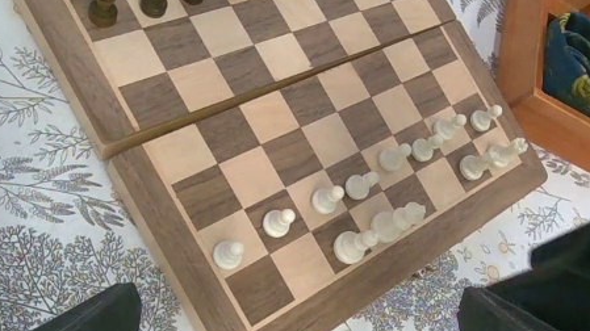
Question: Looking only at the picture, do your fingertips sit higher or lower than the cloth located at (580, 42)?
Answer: In the picture, the fingertips appear lower than the cloth located at (580, 42).

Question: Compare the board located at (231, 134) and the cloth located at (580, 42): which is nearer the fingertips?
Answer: Should be the board.

